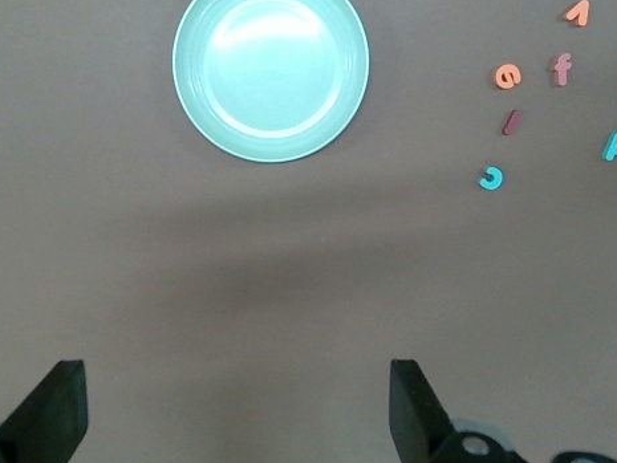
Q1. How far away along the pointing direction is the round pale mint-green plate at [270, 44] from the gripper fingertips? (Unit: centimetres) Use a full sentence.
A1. Looking down the gripper's axis, the fingertips are behind the round pale mint-green plate at [270, 44] by 38 cm.

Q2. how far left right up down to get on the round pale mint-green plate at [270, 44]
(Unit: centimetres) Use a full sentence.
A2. For a straight-on approach to the round pale mint-green plate at [270, 44], shift the end effector 1 cm right and 17 cm up.

